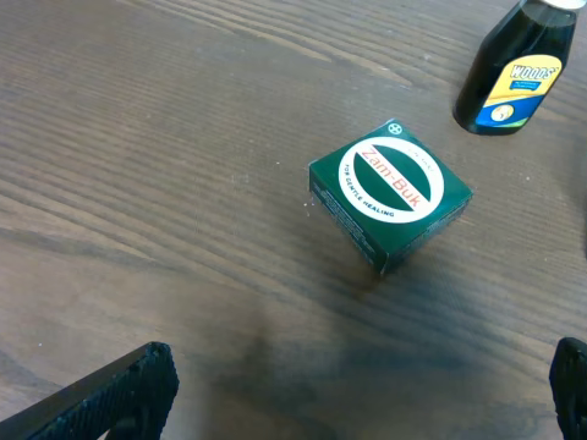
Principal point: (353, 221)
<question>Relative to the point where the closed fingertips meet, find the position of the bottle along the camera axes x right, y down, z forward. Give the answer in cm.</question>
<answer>(9.4, -12.4, 12.6)</answer>
